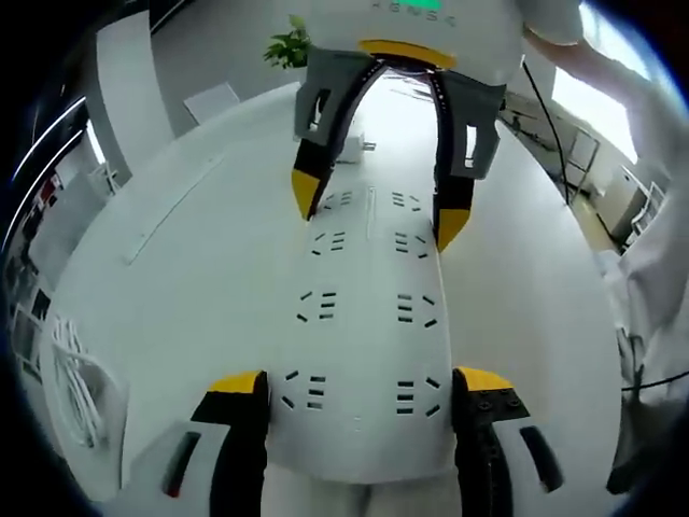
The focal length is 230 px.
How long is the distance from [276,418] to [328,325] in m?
0.054

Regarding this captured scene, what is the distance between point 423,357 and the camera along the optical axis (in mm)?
98

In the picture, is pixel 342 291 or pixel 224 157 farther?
pixel 224 157

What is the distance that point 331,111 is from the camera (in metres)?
0.104

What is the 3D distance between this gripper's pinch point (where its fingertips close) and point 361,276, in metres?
0.047

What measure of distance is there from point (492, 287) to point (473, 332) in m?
0.043

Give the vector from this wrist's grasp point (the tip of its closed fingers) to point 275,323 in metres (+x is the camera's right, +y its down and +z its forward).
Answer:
(-0.052, -0.014, 0.020)

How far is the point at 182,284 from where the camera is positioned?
0.550 feet

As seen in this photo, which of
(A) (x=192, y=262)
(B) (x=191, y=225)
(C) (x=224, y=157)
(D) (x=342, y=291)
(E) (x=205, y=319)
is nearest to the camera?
(D) (x=342, y=291)

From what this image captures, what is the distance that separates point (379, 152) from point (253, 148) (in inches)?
9.19

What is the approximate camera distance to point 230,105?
97.8 cm

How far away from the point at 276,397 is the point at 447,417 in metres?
0.080

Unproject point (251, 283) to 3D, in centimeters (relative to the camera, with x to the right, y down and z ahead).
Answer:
(-8.2, 1.1, 16.5)

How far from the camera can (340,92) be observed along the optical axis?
9.4cm

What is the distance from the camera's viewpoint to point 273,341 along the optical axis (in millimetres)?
136

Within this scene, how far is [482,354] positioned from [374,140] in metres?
0.320

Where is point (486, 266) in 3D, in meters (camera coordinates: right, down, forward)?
(0.105, -0.002, 0.162)

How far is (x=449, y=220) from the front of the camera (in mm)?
136

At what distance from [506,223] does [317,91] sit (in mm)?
205

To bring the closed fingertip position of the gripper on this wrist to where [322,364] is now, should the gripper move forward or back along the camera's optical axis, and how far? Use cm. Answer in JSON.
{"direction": "back", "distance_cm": 2.7}

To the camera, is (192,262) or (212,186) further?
(212,186)

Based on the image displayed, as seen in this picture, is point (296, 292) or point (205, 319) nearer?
point (296, 292)

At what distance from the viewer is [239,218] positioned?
0.708 ft

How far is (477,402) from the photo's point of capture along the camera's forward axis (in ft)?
0.230

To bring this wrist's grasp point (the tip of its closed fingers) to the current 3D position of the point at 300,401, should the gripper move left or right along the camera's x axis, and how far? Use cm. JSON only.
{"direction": "left", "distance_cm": 2.2}

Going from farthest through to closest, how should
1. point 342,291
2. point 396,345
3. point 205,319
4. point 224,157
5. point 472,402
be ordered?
point 224,157 > point 205,319 > point 342,291 > point 396,345 > point 472,402

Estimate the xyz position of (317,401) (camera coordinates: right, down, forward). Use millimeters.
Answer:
(-17, 58, 87)
